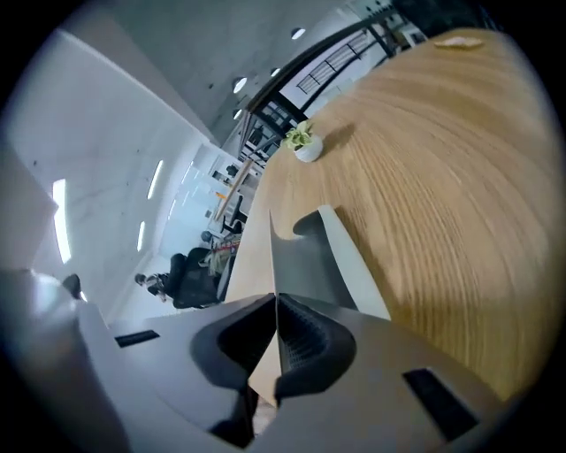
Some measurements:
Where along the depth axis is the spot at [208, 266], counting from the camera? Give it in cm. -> 87.4
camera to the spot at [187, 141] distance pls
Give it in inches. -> 132.8
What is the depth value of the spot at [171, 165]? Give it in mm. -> 3463
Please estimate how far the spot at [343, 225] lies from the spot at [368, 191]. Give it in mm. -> 51
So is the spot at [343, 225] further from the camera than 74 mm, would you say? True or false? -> true
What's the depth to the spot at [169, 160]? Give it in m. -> 3.368
